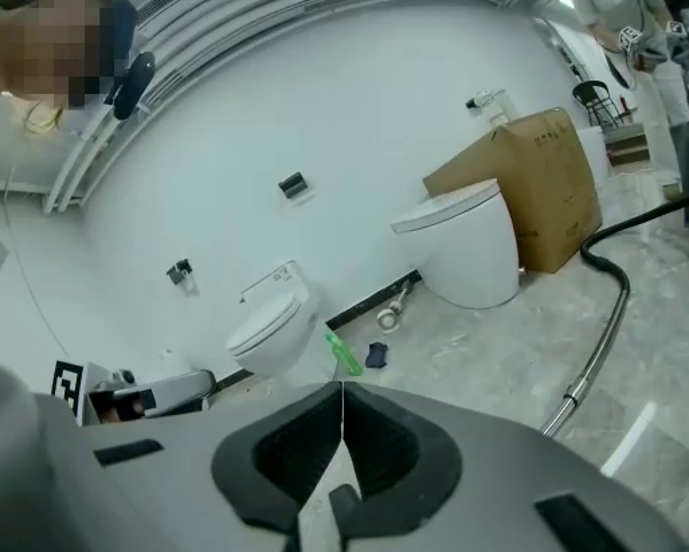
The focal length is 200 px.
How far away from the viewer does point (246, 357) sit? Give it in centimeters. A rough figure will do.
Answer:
It's about 65 centimeters away.
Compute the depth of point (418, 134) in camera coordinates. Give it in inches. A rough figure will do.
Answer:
Maybe 52 inches.
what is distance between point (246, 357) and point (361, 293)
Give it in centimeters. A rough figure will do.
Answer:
I get 99 centimeters.
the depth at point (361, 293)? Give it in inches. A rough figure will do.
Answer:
I'd estimate 59 inches.
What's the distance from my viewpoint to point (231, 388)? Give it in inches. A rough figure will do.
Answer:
Looks like 59 inches.
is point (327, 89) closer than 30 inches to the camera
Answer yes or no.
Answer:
No.
